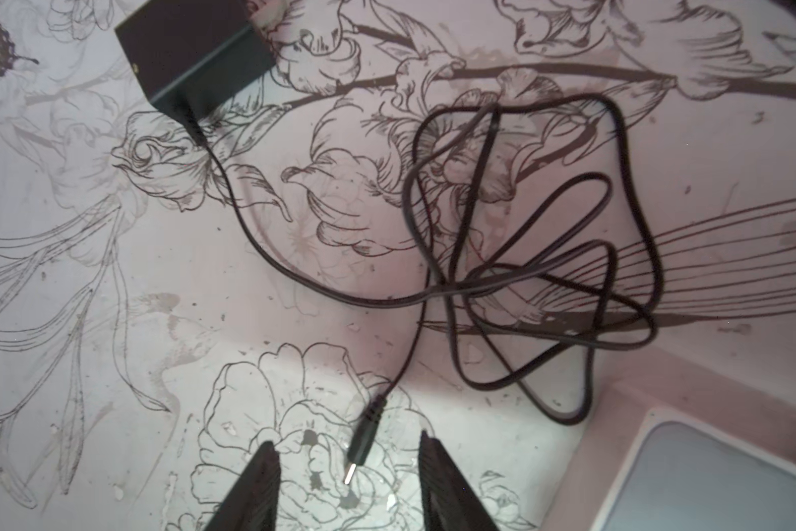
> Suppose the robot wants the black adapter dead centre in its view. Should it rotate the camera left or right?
Left
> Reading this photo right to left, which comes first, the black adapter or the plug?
The plug
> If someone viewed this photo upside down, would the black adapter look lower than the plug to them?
Yes
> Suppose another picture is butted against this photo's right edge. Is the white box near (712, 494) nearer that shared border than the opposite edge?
Yes
